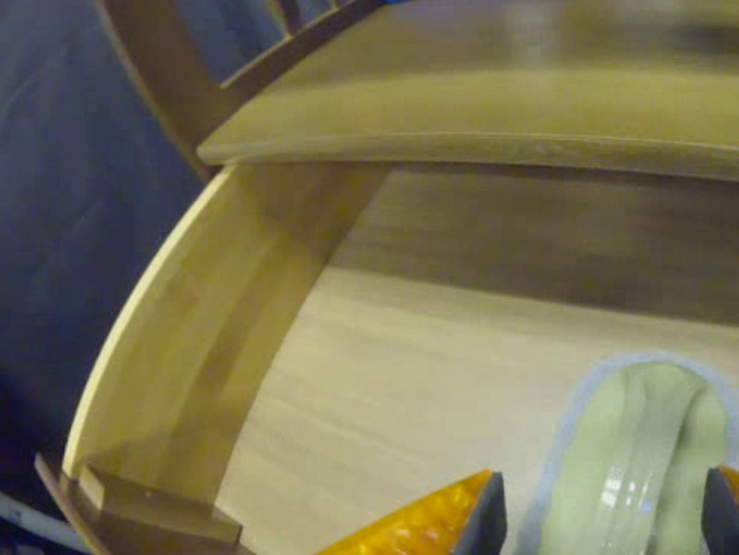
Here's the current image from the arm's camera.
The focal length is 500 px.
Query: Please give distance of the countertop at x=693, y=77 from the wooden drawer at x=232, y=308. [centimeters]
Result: 25.9 centimeters
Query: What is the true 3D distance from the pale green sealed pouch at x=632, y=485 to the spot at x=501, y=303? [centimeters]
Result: 13.1 centimeters
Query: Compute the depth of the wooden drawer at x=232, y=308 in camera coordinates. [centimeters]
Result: 28.1 centimeters
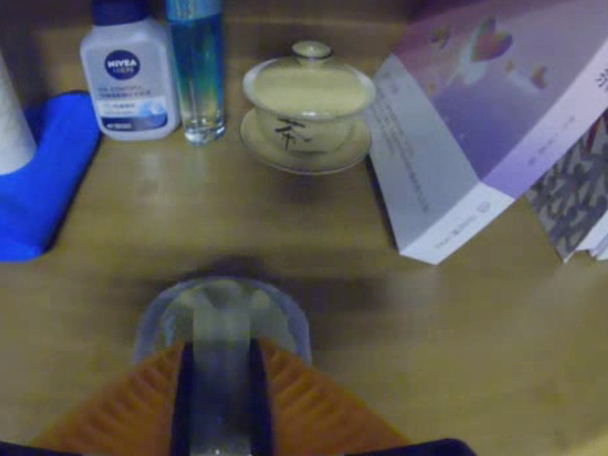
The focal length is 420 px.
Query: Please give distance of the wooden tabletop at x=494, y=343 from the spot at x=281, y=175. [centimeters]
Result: 17.1 centimeters
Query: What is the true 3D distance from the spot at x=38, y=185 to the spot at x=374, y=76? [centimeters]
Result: 24.3 centimeters
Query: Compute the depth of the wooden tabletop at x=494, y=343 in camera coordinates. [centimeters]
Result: 19.1 centimeters
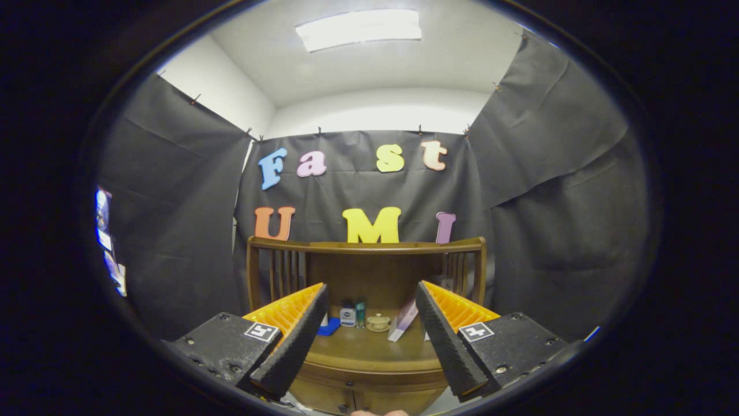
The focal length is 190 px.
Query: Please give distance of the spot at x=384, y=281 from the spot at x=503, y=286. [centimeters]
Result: 69.4 centimeters
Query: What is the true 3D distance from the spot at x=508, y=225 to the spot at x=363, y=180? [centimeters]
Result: 95.5 centimeters
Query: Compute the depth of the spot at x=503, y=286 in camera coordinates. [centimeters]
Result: 74.3 centimeters
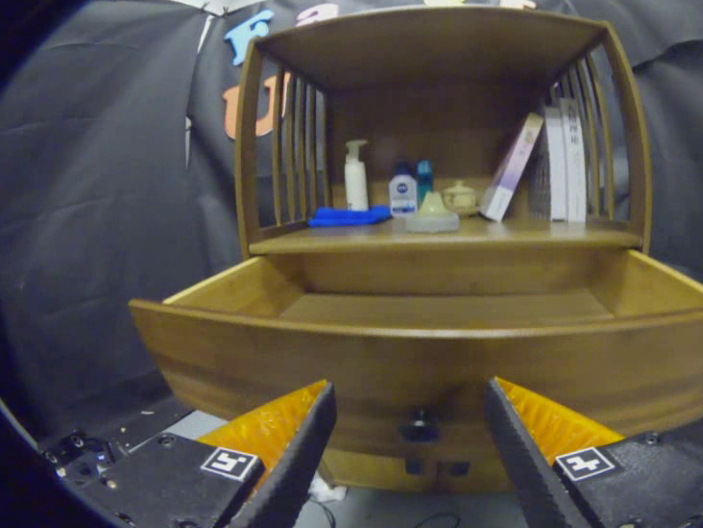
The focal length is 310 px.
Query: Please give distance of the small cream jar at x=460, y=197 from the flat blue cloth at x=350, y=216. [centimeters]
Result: 22.4 centimeters
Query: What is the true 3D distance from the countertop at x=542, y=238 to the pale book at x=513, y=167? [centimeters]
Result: 21.9 centimeters
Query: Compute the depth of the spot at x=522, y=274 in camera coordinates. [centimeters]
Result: 41.3 centimeters
